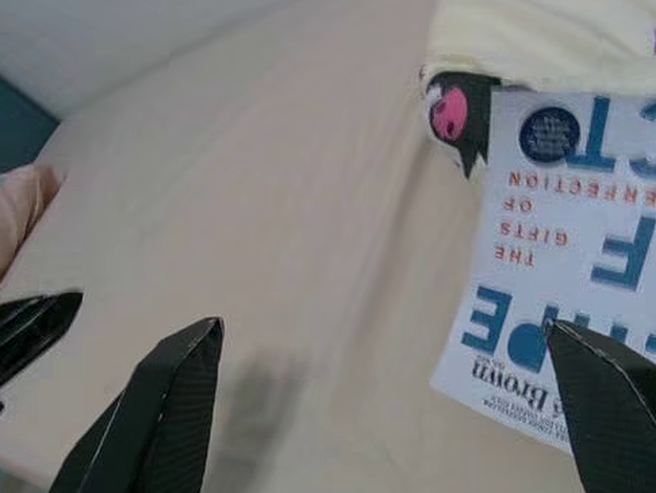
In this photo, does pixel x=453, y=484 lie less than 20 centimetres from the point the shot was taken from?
No

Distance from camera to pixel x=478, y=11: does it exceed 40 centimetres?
Yes

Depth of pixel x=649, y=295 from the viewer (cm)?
About 23.3 centimetres.

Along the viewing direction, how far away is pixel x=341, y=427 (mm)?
Estimated at 379 millimetres.

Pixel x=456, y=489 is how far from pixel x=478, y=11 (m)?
About 0.381 metres, straight-line.

